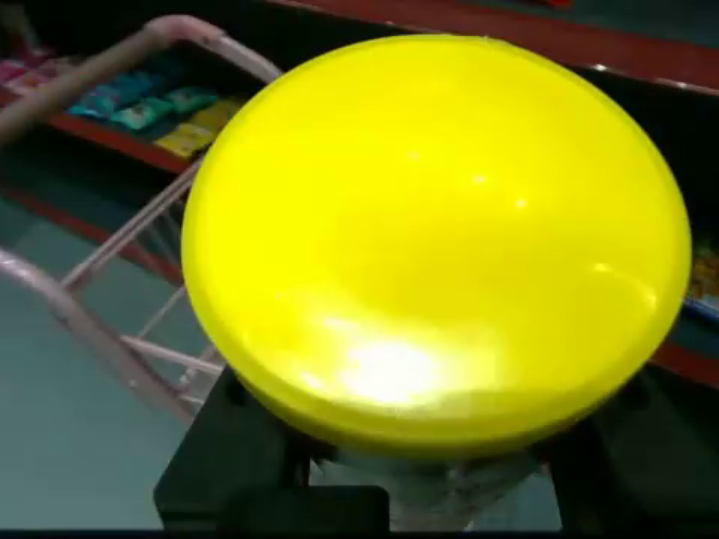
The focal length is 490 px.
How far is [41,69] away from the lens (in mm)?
1138

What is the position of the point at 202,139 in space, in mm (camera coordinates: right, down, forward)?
(-312, -260, 996)

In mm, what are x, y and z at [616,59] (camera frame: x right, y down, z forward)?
(267, -218, 490)

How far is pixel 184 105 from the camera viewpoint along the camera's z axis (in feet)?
3.504

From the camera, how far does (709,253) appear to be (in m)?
0.768

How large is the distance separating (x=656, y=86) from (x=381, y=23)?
1.018 feet

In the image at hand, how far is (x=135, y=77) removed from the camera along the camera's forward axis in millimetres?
1113

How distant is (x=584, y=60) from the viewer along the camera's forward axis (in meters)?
0.501

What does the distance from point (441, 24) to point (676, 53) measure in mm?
244

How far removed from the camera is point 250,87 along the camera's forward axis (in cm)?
110.5

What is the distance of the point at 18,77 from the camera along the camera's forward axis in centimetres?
111.7

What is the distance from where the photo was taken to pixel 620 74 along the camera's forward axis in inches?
19.35

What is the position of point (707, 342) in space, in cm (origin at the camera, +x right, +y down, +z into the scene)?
(54.0, 11.3, 71.6)

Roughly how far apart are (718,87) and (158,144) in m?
0.916

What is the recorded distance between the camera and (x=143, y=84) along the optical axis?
3.615 feet
